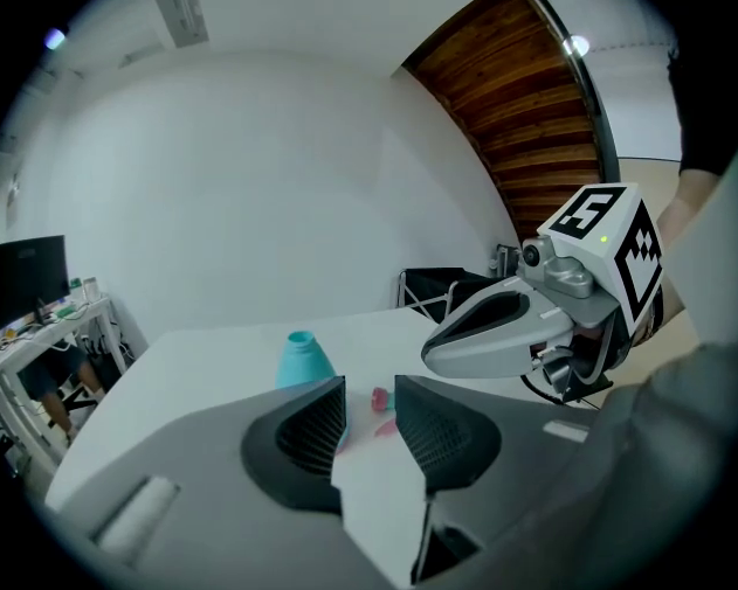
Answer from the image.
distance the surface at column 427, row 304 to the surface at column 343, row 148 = 116.3 centimeters.
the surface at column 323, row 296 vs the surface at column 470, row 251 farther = The surface at column 470, row 251.
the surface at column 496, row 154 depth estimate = 131.0 centimeters.
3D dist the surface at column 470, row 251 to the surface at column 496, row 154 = 112.7 centimeters.
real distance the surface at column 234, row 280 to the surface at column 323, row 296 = 57.6 centimeters.
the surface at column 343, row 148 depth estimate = 95.0 centimeters.
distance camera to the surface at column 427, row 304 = 108.6 centimeters.
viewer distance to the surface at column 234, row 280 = 92.5 centimeters.
